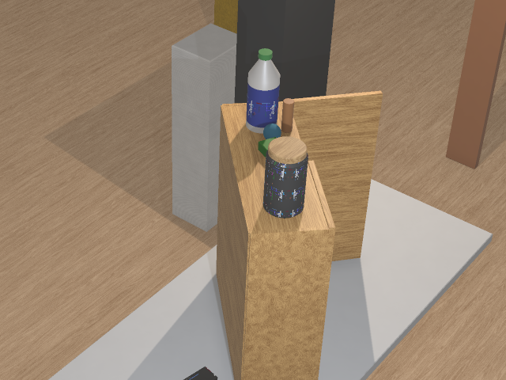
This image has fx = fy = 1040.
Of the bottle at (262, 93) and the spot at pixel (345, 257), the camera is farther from the spot at pixel (345, 257).
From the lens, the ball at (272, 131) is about 2.27 m away.
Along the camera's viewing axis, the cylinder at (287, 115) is 2.30 m out.
